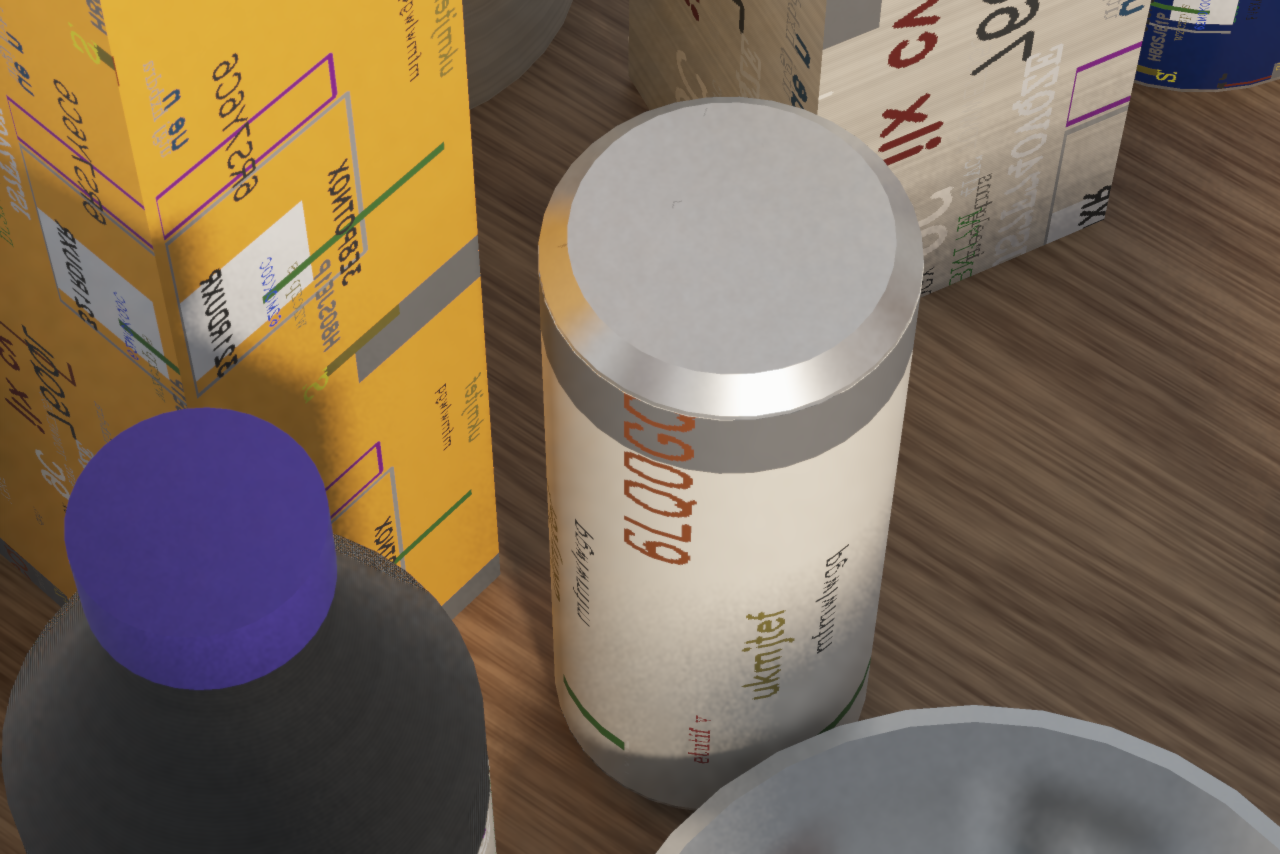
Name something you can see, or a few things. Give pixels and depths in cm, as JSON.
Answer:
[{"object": "can", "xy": [720, 433], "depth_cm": 45.2}]

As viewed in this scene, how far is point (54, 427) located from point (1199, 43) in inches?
9.17

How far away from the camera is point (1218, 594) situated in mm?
582

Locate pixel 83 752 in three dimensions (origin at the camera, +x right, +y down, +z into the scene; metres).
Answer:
(-0.067, 0.039, 0.405)

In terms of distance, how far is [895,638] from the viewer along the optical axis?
1.894ft

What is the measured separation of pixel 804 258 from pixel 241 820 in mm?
113

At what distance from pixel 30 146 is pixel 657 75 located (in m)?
0.209

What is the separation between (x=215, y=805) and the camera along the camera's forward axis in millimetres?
400

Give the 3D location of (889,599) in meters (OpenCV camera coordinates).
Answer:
(0.043, 0.030, 0.581)

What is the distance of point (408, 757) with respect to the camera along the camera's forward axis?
41.2 centimetres

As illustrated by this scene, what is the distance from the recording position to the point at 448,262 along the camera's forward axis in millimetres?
491

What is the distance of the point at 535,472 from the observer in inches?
23.39

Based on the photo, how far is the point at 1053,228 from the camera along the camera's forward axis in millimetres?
615

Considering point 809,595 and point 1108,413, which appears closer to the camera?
point 809,595

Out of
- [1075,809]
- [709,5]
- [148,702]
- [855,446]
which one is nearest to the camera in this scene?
[148,702]

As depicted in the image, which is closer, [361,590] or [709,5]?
[361,590]

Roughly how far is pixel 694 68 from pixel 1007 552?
0.335ft

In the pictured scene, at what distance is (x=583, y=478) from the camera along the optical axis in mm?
481
